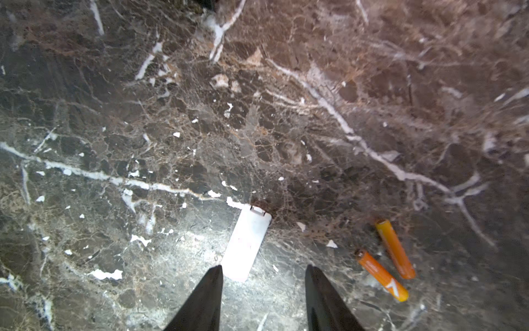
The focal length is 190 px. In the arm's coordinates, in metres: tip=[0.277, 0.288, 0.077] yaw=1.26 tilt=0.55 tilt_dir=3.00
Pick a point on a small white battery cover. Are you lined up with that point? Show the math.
Small white battery cover: at (246, 243)
Going straight down, the gripper lands at: (268, 240)
Offset right in the picture: about -0.018 m
Offset up in the picture: about 0.000 m
Picture right, in the arm's axes = (cos(yaw), sin(yaw)) = (cos(1.26), sin(1.26)) = (0.306, 0.952)
Picture up, in the arm's axes = (-sin(yaw), cos(yaw)) = (-0.952, 0.306)
Move = offset right * picture right + offset up * picture up = -0.018 * (0.306, 0.952) + 0.000 * (-0.952, 0.306) = (-0.006, -0.017) m
New position = tip + move = (0.277, 0.288) + (-0.006, -0.017) = (0.271, 0.271) m
Distance to move = sqrt((-0.006)^2 + (-0.017)^2) = 0.018 m
Lined up (within 0.02 m)? 0.018 < 0.02, so yes
